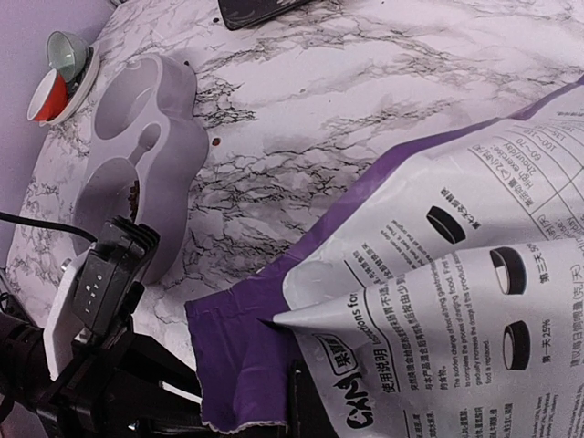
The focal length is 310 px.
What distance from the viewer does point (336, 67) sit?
295 millimetres

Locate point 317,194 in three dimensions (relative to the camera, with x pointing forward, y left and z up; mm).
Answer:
(271, -28, 19)

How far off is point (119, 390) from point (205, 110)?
307 mm

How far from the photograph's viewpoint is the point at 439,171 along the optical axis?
9.9 cm

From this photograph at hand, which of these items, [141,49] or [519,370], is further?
[141,49]

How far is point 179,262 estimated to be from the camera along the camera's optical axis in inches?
12.21

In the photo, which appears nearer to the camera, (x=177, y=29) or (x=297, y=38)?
(x=297, y=38)

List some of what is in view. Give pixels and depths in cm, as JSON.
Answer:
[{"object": "grey bowl", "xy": [178, 137], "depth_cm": 30.0}]

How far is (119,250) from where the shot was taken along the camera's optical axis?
0.116 metres

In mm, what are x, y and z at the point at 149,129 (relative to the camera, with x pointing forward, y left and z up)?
(307, 145, 93)

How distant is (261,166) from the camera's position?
0.299m

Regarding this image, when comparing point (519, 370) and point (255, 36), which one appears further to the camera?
point (255, 36)

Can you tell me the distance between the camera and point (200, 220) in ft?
1.024

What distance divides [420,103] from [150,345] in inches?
11.12

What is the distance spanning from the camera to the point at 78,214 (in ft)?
1.056

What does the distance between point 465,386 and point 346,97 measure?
0.264 m

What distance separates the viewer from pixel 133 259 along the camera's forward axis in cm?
11.8

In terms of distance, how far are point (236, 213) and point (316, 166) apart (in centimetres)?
8.7
